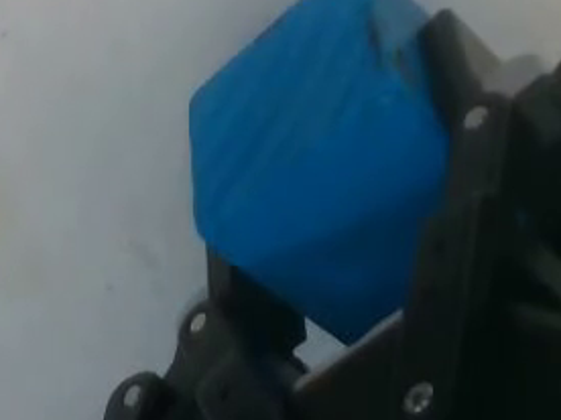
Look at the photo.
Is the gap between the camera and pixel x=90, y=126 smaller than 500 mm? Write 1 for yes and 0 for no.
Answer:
1
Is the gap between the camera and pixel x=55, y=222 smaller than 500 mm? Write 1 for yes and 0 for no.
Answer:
1
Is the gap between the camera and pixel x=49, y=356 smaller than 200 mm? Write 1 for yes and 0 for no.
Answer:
0
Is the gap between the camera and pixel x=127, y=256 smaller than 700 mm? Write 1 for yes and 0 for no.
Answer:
1
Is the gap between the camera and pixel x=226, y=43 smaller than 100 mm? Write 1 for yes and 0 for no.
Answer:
0
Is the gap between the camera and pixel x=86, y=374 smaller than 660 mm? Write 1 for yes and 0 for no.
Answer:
1
